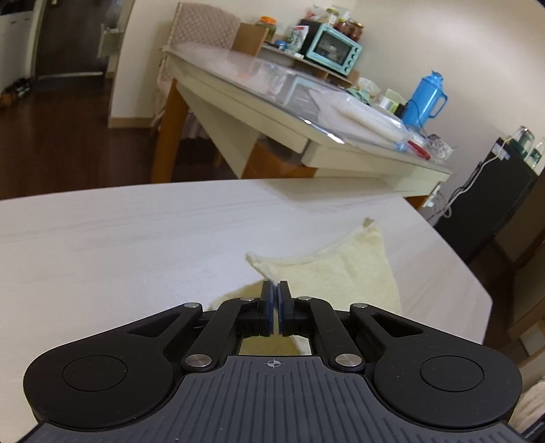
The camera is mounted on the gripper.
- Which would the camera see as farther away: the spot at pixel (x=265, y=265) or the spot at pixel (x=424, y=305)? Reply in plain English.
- Of the spot at pixel (x=265, y=265) and the spot at pixel (x=424, y=305), the one sitting further away is the spot at pixel (x=424, y=305).
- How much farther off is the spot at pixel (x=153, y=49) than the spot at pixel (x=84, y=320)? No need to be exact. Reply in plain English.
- Behind the spot at pixel (x=84, y=320), at a greater camera distance, sits the spot at pixel (x=153, y=49), by 104 centimetres.
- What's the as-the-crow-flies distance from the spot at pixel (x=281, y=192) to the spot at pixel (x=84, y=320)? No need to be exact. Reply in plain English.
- As the crow flies, the spot at pixel (x=281, y=192) to the spot at pixel (x=84, y=320) is 28 centimetres.
